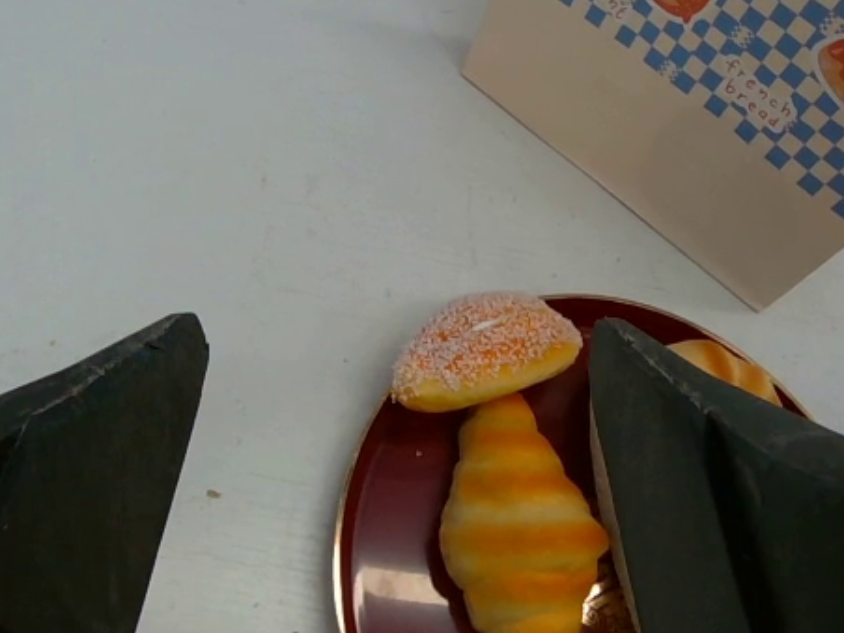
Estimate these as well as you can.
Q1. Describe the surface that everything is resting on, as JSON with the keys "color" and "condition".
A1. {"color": "white", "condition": "slightly marked, with a few crumbs or specks"}

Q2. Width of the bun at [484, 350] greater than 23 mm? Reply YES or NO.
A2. YES.

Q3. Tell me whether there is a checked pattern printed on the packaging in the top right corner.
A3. Yes, there is.

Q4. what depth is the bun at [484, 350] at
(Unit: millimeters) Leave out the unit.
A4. 363

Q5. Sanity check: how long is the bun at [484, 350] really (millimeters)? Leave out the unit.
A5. 97

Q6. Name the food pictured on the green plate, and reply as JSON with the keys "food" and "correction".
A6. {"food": "bread and pastries", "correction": "The plate is dark red, not green."}

